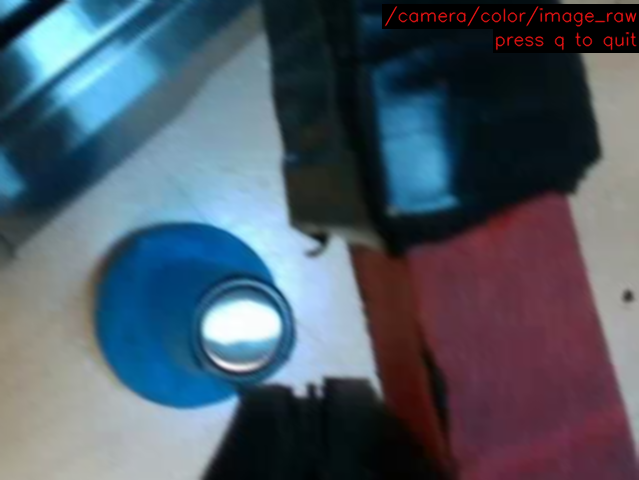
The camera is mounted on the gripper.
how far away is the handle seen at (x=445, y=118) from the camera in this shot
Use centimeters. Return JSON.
{"result_cm": 9.2}
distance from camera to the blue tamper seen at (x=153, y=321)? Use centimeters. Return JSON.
{"result_cm": 26.6}
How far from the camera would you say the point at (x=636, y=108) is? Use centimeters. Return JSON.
{"result_cm": 33.7}
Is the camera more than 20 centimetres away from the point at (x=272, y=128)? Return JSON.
{"result": true}
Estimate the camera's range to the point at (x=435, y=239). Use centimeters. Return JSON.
{"result_cm": 9.3}
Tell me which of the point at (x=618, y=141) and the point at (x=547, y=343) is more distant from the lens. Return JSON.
{"result": "point at (x=618, y=141)"}
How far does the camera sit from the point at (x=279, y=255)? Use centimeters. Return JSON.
{"result_cm": 29.5}
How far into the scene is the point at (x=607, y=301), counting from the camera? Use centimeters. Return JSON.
{"result_cm": 33.3}
